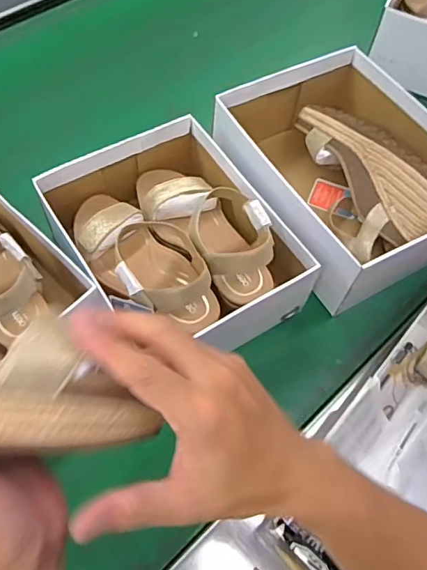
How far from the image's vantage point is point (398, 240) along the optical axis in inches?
24.55

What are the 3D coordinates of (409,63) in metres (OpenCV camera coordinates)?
(0.303, -0.343, 0.794)

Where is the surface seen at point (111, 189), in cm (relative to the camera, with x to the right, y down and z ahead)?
(-12.8, -11.8, 62.2)

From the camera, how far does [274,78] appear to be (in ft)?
2.192

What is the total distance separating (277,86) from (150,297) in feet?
1.199

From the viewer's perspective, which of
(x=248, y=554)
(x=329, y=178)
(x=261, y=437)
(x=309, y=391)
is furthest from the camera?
(x=329, y=178)

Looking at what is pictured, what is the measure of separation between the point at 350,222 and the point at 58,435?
546 millimetres

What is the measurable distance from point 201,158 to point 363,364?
33.0 centimetres

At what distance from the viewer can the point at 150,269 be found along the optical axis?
0.556m

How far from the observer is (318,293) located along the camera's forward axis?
0.608 meters

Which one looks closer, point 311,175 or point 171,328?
point 171,328

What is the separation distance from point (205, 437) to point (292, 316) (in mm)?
367

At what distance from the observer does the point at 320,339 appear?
587 millimetres

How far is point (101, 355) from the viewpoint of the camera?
0.232m

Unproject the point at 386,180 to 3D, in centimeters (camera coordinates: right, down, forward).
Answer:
(22.0, -13.2, 64.1)

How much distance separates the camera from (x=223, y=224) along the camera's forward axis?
614mm

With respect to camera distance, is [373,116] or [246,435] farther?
[373,116]

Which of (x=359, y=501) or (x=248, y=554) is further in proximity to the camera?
(x=248, y=554)

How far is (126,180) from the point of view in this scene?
63.2 cm

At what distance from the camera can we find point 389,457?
0.495 m

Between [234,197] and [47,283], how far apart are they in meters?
0.251

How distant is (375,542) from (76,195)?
48.3 centimetres

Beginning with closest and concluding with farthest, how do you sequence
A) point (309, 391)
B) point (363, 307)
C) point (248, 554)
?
point (248, 554), point (309, 391), point (363, 307)
